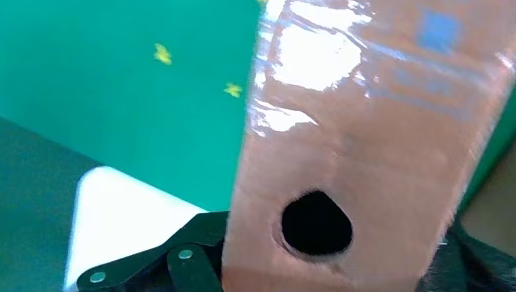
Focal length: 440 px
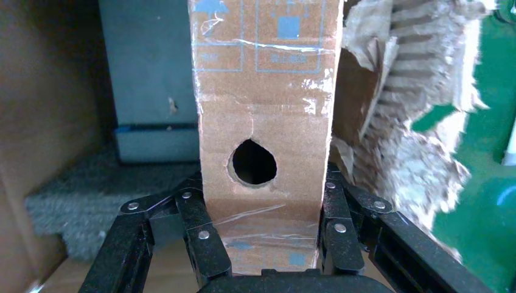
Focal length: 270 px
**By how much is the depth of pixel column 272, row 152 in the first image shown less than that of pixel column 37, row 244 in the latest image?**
177 millimeters

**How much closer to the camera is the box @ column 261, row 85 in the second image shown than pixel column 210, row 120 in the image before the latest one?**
280 millimeters

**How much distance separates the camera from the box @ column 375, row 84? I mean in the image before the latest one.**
about 88 millimeters

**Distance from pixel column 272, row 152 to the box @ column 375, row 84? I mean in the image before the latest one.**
about 26 millimeters

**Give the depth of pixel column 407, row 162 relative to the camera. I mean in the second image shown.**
about 119 millimeters

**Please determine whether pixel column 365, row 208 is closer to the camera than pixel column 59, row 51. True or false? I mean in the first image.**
true

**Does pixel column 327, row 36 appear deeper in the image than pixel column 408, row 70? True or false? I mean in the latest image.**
false

